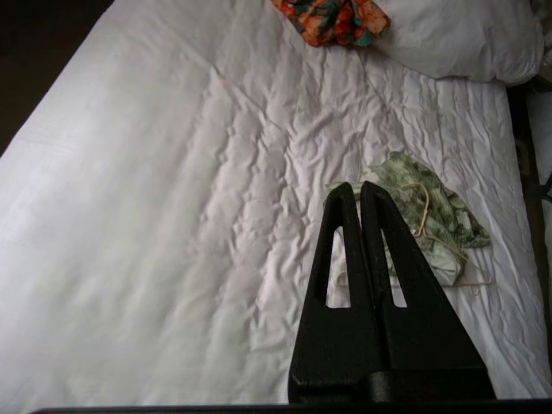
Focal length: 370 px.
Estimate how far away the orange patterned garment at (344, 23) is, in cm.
98.2
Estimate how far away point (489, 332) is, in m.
0.809
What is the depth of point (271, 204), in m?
0.710
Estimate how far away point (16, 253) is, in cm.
48.2
